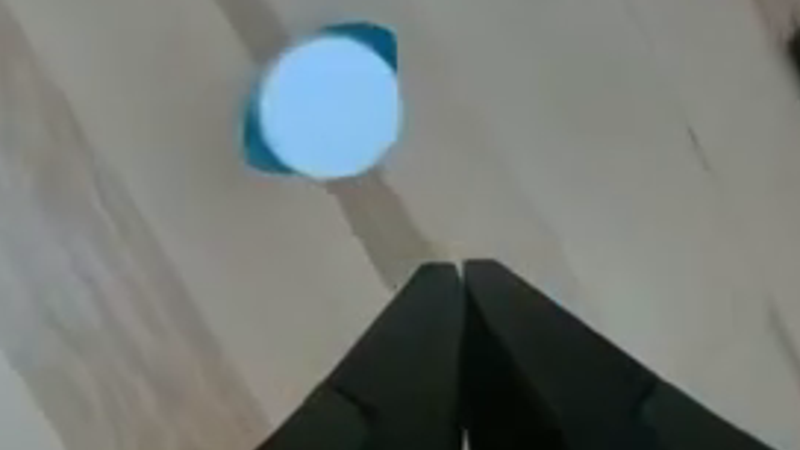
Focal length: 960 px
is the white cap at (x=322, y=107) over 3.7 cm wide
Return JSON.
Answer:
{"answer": false}
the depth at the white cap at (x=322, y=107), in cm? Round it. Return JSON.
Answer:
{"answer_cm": 15}
